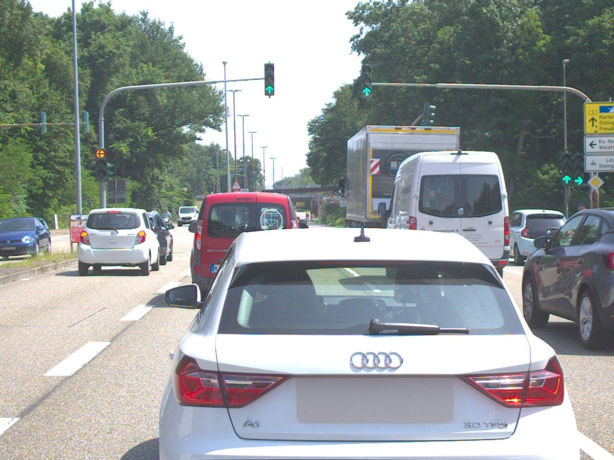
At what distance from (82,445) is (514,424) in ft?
13.8

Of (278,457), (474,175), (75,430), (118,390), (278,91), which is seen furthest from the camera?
(278,91)

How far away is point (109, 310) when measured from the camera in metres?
19.6

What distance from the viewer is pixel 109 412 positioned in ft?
32.3

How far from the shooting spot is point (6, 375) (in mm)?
11839

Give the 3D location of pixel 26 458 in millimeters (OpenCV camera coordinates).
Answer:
(-1711, 1384, 8014)

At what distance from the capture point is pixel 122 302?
21.1 meters

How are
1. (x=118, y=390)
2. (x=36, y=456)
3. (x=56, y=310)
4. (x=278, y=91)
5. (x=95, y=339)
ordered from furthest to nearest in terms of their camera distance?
(x=278, y=91) > (x=56, y=310) > (x=95, y=339) > (x=118, y=390) > (x=36, y=456)

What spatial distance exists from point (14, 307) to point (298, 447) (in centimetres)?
1556

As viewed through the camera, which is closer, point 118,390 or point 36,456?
point 36,456

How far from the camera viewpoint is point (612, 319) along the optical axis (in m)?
13.9

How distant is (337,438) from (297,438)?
145 mm

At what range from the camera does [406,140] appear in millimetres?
36213

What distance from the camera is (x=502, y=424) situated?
192 inches

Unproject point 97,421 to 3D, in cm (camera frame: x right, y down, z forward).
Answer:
(-149, 136, 937)

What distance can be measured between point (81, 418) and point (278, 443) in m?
4.91

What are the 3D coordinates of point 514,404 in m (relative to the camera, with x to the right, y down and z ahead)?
(0.78, 0.65, 4.96)

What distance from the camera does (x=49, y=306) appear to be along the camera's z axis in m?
20.2

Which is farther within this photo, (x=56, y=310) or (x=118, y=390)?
(x=56, y=310)

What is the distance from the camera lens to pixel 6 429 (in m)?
8.98

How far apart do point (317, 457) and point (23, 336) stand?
11109 mm

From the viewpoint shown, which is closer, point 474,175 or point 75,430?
point 75,430

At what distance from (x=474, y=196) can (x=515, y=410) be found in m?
20.0
